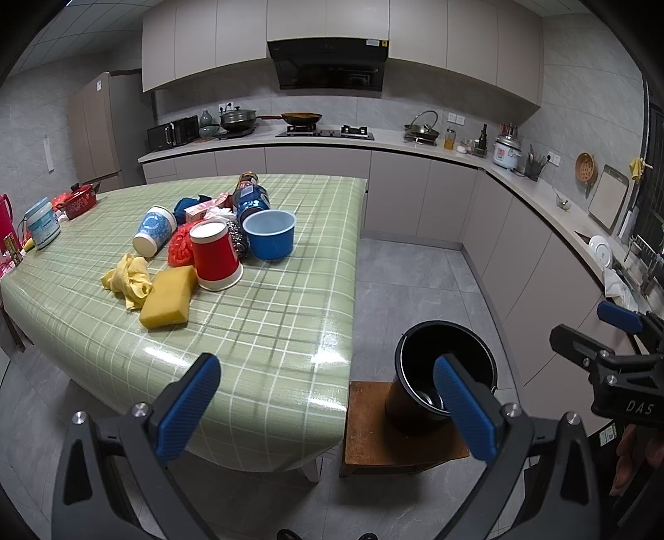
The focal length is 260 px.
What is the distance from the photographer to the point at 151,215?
387 mm

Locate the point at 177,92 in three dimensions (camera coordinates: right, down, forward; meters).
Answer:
(-1.511, -1.955, 1.718)

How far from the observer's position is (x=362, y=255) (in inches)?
74.87

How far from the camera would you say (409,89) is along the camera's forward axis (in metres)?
1.600

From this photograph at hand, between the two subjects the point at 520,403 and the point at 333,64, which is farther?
the point at 333,64

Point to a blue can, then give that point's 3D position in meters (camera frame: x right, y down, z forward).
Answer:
[250, 195], at (-0.137, -0.163, 0.439)

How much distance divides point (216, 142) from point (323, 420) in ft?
7.114

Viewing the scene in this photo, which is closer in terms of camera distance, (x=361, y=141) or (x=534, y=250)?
(x=534, y=250)

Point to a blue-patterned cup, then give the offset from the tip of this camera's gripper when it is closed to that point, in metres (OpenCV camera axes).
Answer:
(154,229), offset (-0.309, -0.132, 0.249)

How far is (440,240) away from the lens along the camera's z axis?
1.963 metres

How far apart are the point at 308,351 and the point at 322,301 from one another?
0.076m

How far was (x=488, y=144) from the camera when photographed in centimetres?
176.3

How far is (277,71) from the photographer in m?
1.509

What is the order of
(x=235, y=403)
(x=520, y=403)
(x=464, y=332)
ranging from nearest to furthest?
1. (x=235, y=403)
2. (x=464, y=332)
3. (x=520, y=403)

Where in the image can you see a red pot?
(78,199)

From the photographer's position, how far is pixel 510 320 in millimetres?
1180

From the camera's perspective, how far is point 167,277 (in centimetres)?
31.3

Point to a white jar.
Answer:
[41,222]

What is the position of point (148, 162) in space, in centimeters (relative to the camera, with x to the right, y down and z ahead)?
(-164.0, -112.6, 174.1)

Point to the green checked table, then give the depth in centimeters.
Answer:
(266, 332), 28.0 centimeters

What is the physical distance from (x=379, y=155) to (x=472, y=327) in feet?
4.253

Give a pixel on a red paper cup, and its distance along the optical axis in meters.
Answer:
(215,260), 0.309 meters

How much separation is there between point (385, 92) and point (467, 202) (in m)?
1.156
